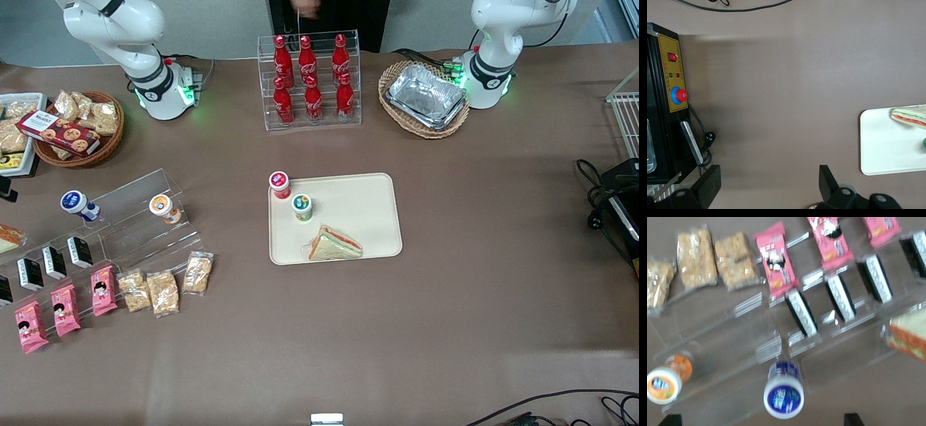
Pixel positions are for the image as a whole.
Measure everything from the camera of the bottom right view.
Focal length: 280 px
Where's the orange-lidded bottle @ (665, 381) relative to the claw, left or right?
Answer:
Left.
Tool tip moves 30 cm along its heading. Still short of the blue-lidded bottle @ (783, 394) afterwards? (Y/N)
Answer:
N.
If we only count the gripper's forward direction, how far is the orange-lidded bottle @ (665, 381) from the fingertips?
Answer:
0.267 m.
